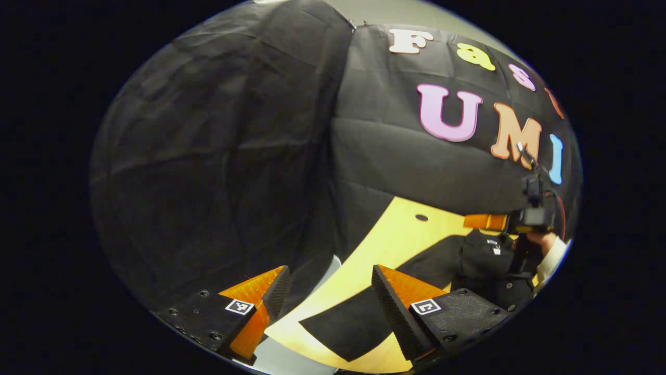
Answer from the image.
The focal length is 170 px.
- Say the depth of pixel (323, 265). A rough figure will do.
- 40 inches
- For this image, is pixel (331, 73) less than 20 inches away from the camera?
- No
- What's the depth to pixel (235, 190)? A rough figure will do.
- 15 inches
